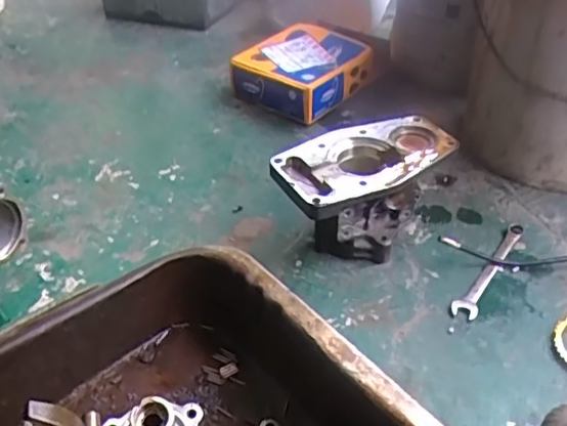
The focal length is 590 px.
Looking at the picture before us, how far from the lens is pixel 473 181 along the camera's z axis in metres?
0.782

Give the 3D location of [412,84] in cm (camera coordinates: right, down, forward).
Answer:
(22.7, -22.5, 103.1)

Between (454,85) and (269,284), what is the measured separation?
0.578m

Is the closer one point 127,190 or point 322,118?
point 127,190

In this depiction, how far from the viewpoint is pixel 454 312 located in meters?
0.616

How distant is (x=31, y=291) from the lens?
650 mm

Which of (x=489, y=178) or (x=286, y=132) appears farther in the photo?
(x=286, y=132)

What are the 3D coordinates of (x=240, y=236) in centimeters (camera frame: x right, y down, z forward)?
(-5.2, 2.8, 70.6)

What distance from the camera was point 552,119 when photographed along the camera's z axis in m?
0.697

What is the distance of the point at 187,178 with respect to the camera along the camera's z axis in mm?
792

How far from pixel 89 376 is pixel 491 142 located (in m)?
0.598

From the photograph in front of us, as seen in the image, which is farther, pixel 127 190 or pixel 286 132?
pixel 286 132

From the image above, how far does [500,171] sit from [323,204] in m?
0.311

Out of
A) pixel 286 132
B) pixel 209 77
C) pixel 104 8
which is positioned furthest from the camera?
pixel 104 8

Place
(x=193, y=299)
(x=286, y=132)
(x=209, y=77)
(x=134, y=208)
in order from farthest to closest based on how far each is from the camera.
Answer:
(x=209, y=77) → (x=286, y=132) → (x=134, y=208) → (x=193, y=299)

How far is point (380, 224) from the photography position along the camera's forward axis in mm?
663

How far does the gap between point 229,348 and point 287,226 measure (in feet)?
0.677

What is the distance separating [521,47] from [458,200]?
20.4 centimetres

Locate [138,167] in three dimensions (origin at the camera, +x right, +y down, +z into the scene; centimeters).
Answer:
(-20.0, -6.3, 81.2)

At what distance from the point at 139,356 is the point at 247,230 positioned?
0.207 metres

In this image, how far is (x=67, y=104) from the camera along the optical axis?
92.7 centimetres

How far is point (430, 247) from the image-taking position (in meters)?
0.692

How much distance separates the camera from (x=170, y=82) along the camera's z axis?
96.0 cm
